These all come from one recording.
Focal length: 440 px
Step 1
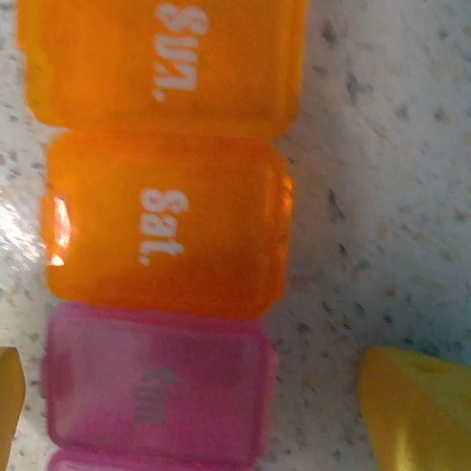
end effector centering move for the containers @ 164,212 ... left by 0.00 metres, up by 0.04 metres
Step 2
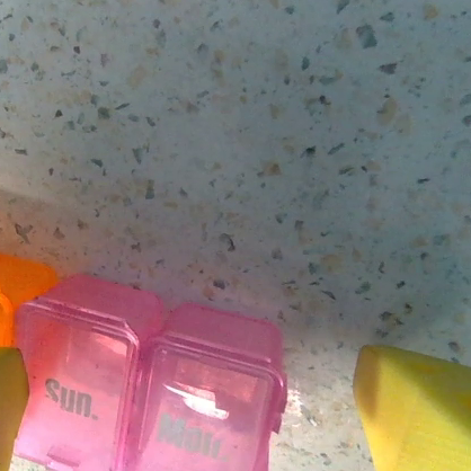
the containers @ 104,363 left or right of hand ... left
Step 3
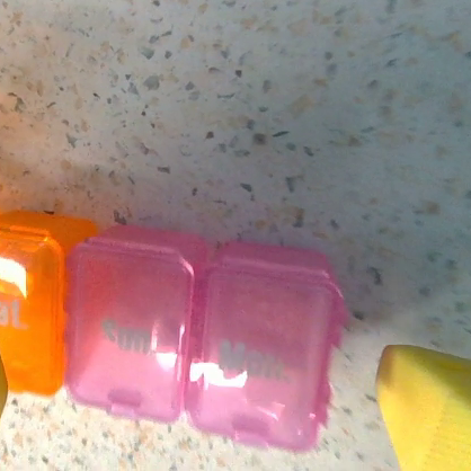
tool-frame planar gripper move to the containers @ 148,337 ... left by 0.01 metres, up by 0.01 metres
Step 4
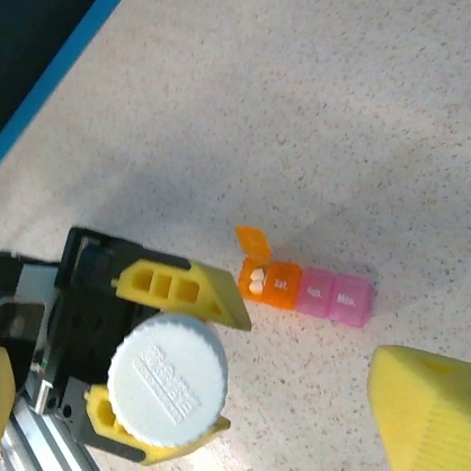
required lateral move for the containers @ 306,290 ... right
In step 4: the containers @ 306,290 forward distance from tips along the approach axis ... 0.24 metres
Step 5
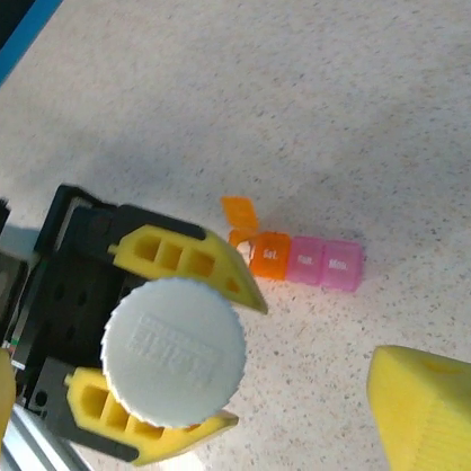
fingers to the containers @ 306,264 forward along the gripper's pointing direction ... 0.24 metres
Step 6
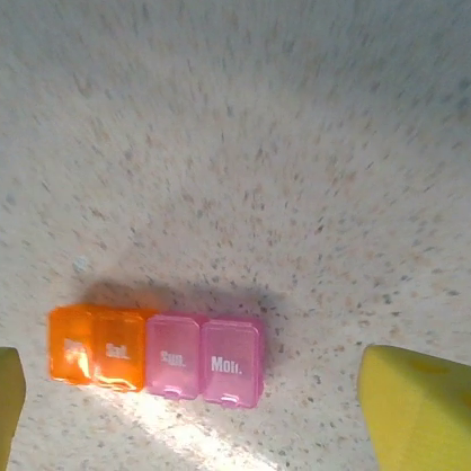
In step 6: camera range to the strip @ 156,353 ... 0.22 metres
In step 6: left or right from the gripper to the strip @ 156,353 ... left
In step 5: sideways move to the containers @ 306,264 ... right by 0.10 metres
